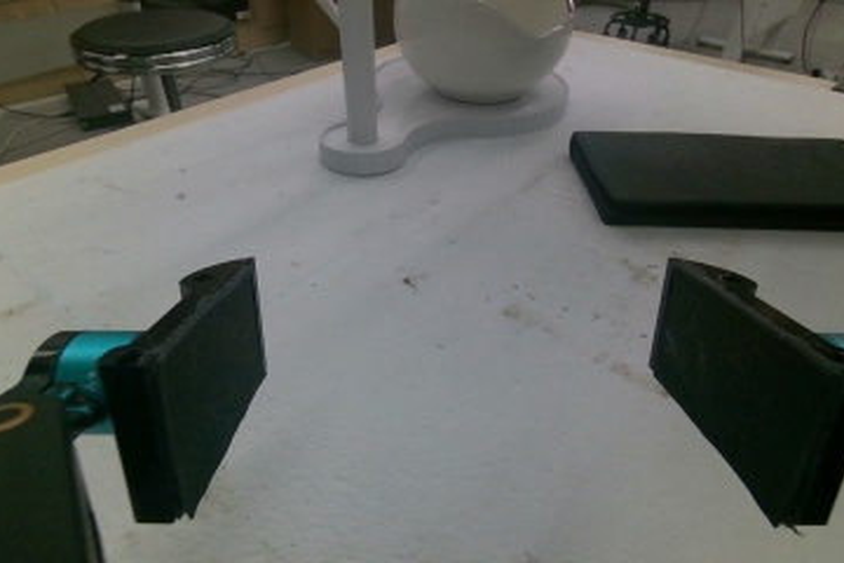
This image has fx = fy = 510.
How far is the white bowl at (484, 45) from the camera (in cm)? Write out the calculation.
Real span ≈ 11.4 cm
Edge pixels: (404, 51), (561, 51)
Apparent span = 561 − 404 = 157 px
Depth = focal length × real span ÷ apparent span = 510 × 11.4 ÷ 157 = 37.0 cm
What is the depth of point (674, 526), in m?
0.16
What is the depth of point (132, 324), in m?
0.22
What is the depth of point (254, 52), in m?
2.59
